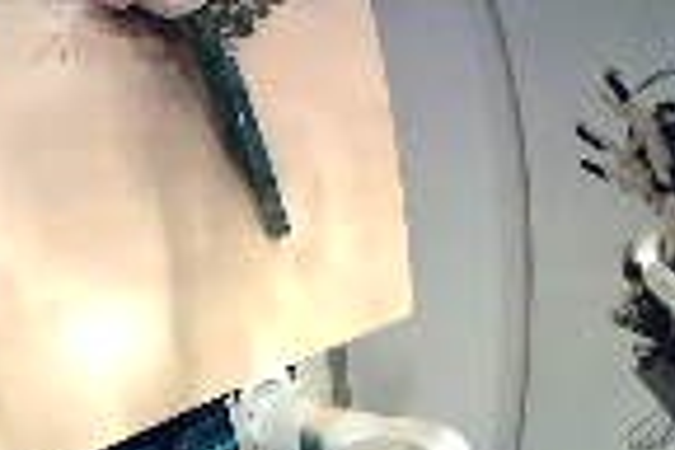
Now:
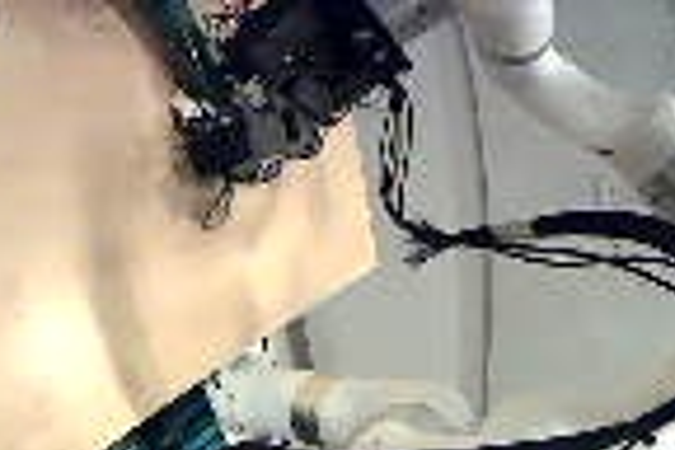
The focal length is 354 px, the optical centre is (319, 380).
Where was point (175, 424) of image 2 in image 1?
[192, 432]
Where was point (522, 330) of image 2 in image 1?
[561, 391]
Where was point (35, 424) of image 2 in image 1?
[74, 399]
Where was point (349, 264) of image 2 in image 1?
[385, 306]
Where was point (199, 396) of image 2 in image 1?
[219, 409]
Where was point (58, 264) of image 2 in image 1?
[112, 266]
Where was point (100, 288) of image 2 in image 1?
[146, 292]
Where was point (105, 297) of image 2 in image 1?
[149, 301]
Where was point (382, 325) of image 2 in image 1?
[422, 373]
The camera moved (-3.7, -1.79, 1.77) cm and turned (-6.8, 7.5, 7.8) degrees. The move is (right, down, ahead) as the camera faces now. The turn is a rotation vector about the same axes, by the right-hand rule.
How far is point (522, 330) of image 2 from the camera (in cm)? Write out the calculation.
Match in image 1: (561, 391)
Lens distortion: too large to triangulate
Estimated depth ≈ 101.9 cm
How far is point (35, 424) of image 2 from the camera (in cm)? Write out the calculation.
Match in image 1: (74, 399)
Lens distortion: too large to triangulate
Estimated depth ≈ 25.5 cm
